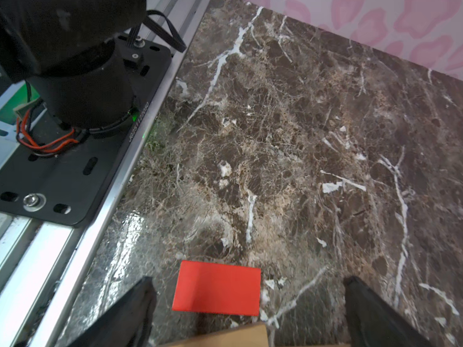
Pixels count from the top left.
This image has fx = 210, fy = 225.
**In which direction and by how much should the end effector translate sideways to align with the red block located at [217, 287]? No need to be exact.**
left: 24 millimetres

**How much more forward travel do the fingers need to be level with the red block located at [217, 287]? No need to be exact.**
approx. 37 millimetres

